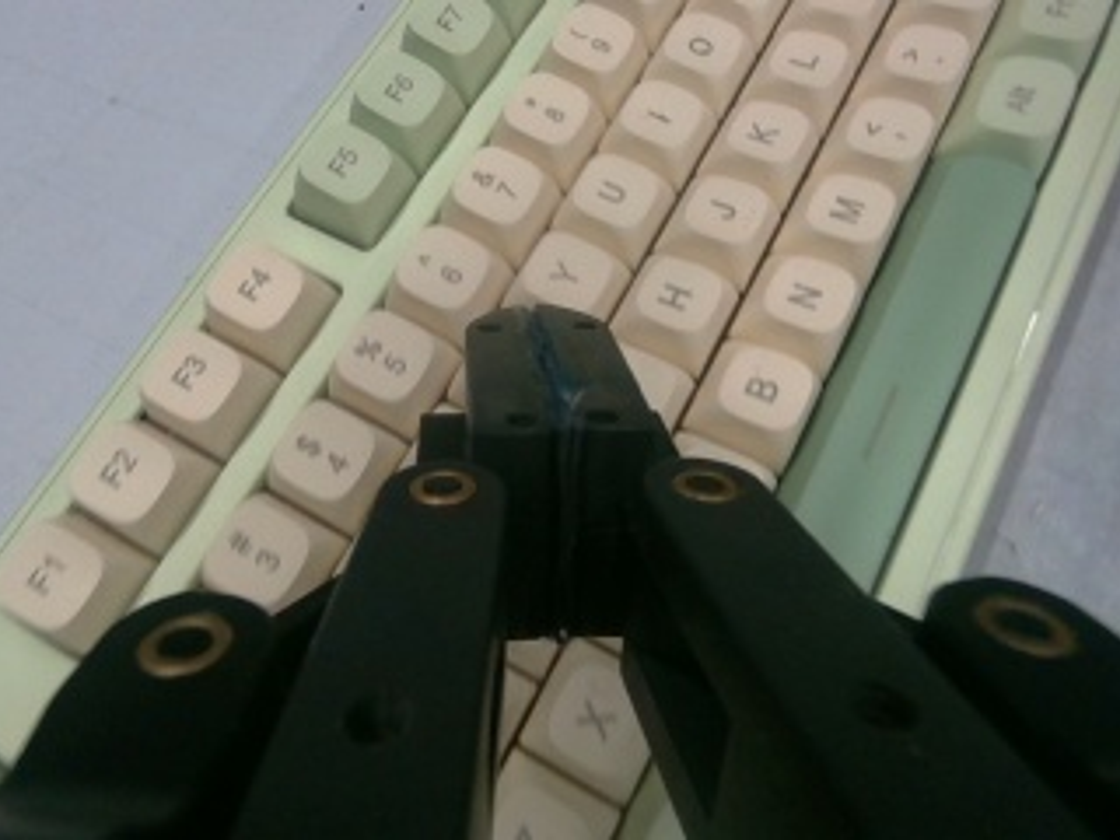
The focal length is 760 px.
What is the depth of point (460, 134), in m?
0.147
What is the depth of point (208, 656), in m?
0.060
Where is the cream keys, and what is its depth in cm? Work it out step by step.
Position in the image: (572, 267)
Edges: (526, 263), (610, 305)
Apparent size = sqrt((610 - 526)**2 + (305 - 263)**2) = 94 px
True size ~ 1.6 cm
Depth = focal length * true size / apparent size = 760 * 1.6 / 94 = 12.9 cm
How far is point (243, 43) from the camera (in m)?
0.209
